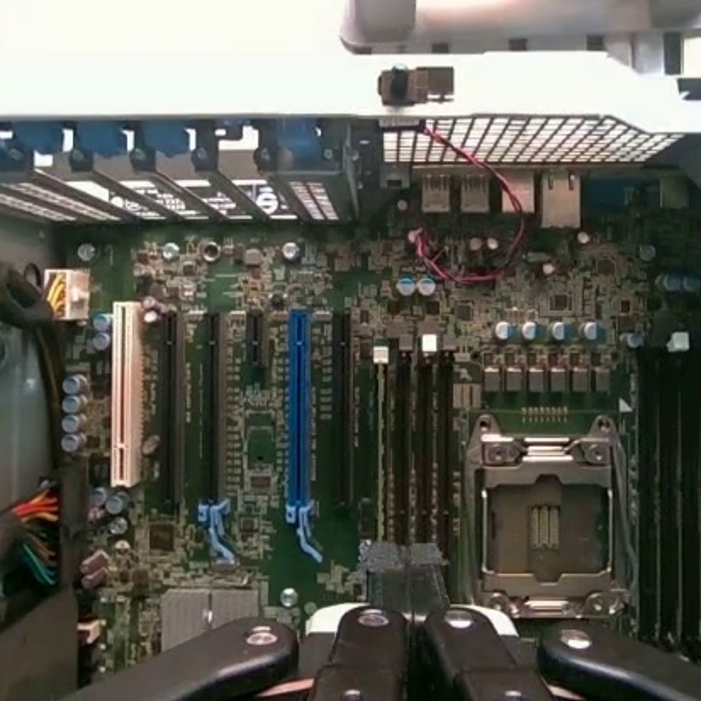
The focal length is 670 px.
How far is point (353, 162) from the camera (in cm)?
25.0
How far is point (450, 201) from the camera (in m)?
0.315
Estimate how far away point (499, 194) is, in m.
0.306
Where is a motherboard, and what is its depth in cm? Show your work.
Location: (297, 403)
Edges: (63, 442), (668, 406)
Apparent size = √((668 - 63)² + (442 - 406)²) = 606 px
Real size ≈ 28.7 cm
Distance from the camera = focal length × real size / apparent size = 670 × 28.7 / 606 = 31.7 cm
